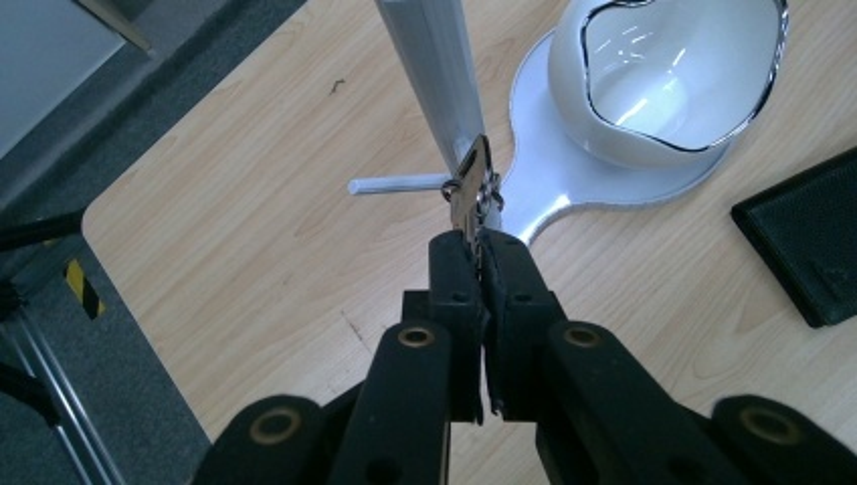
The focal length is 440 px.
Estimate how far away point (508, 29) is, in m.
0.383
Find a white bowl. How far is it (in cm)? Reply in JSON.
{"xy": [665, 65], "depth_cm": 32.7}
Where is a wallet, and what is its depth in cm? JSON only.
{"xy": [795, 219], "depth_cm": 29.0}
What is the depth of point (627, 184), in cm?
32.1
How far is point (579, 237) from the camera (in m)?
0.332
